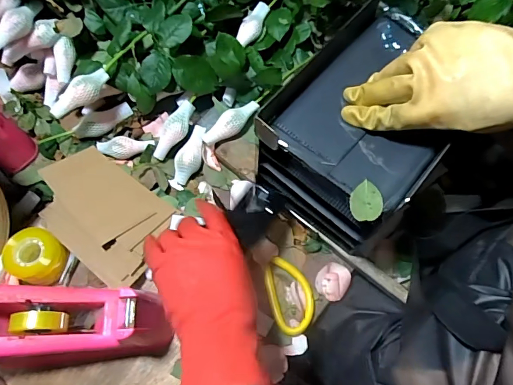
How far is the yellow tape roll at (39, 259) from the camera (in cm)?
47.8
